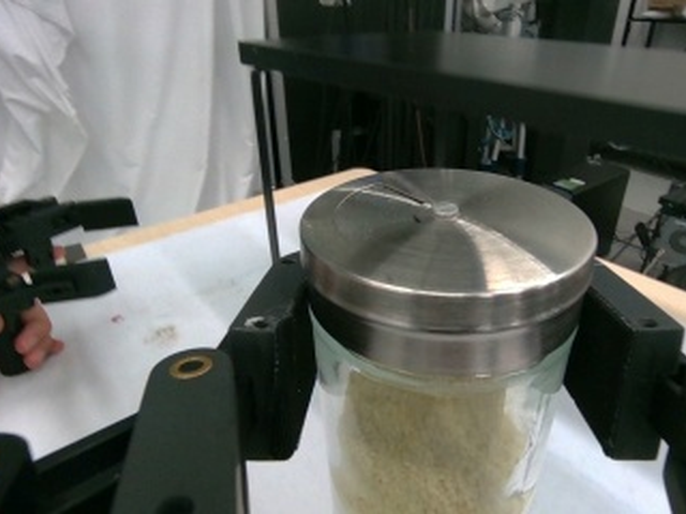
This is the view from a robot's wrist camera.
Q: Give your best guess for how wide the brushed-steel lid is. Measure in millimeters. Use a full sentence.
A: A grasp on the brushed-steel lid requires a jaw opening of about 43 mm.
Q: Find the depth of the brushed-steel lid. Measure in millimeters. Use a full sentence.
A: By my estimate, the brushed-steel lid is 72 mm from the camera.
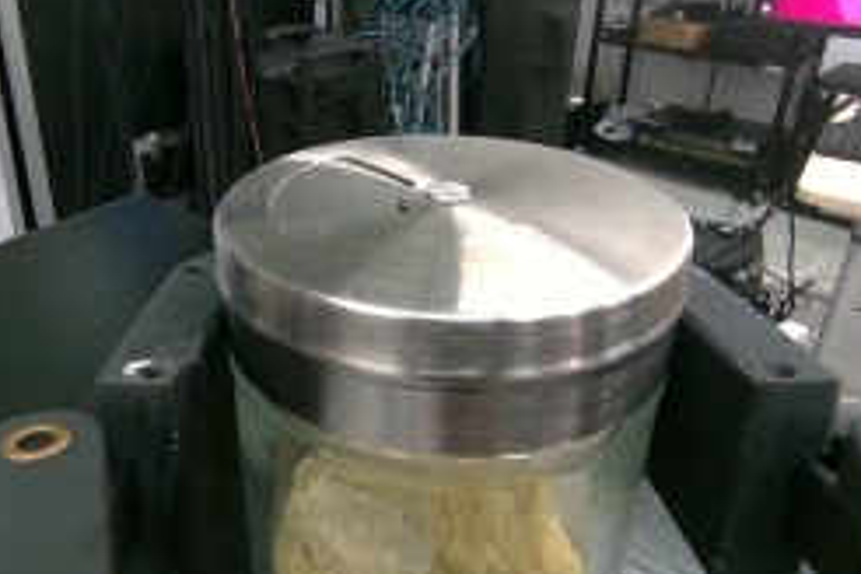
Q: Find the depth of the brushed-steel lid. Measure in millimeters. Use a full sentence.
A: By my estimate, the brushed-steel lid is 70 mm from the camera.
